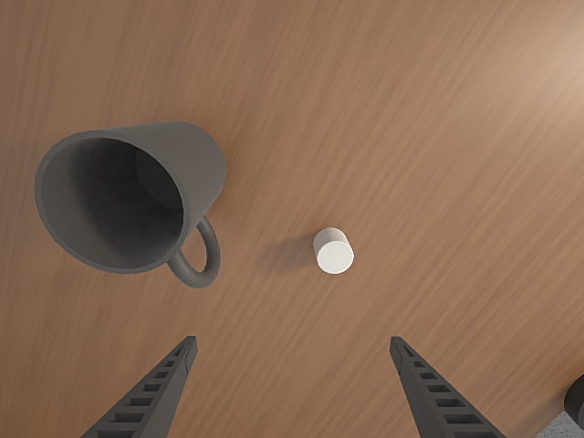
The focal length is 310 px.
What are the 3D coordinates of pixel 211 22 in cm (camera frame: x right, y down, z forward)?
(-5.4, -13.1, 20.3)

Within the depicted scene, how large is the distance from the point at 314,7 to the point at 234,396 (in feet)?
1.16

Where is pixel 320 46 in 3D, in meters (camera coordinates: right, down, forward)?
(0.020, -0.118, 0.210)

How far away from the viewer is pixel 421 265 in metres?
0.27

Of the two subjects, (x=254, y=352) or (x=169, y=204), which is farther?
(x=254, y=352)

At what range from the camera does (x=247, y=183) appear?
0.24 metres

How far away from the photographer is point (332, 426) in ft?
1.11

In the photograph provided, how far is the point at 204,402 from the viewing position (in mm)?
320

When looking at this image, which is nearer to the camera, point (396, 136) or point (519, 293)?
point (396, 136)

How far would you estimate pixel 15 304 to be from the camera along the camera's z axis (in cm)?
27.3

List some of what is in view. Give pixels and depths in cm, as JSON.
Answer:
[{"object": "cylinder", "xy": [332, 251], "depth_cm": 23.3}, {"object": "mug", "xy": [133, 197], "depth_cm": 21.8}]

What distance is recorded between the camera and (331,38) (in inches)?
8.22

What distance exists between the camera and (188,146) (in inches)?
6.77

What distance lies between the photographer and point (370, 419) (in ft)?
1.10

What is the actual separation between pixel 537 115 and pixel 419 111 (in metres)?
0.09

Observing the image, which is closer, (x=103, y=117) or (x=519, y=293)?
(x=103, y=117)

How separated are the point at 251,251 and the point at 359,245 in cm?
9.3

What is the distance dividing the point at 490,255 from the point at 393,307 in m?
0.10
